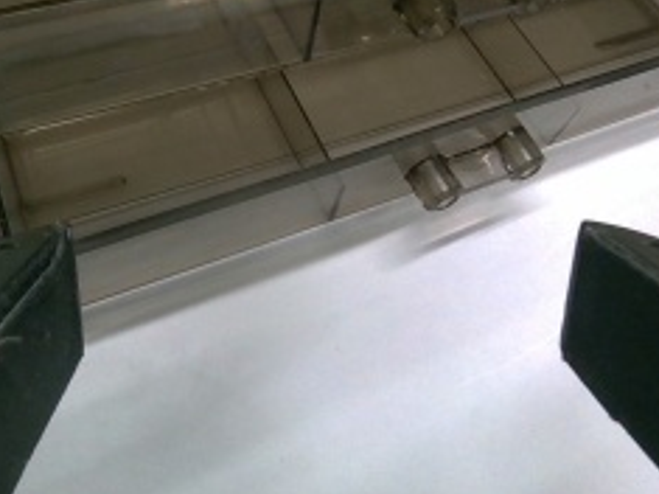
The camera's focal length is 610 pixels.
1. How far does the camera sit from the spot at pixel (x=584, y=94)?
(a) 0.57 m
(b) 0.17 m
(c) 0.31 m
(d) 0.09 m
b
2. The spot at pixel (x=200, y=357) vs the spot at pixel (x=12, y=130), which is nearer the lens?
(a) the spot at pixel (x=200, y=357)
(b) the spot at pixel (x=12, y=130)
b
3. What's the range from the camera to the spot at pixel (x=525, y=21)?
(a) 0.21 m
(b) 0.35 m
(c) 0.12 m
a
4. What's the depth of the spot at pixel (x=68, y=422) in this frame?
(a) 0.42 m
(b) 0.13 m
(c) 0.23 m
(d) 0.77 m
b
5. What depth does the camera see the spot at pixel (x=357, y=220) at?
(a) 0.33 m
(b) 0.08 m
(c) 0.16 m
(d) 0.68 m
c
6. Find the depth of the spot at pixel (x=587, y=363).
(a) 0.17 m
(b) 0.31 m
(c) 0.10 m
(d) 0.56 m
c
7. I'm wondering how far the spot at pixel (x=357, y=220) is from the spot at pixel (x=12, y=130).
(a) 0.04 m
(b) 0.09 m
b
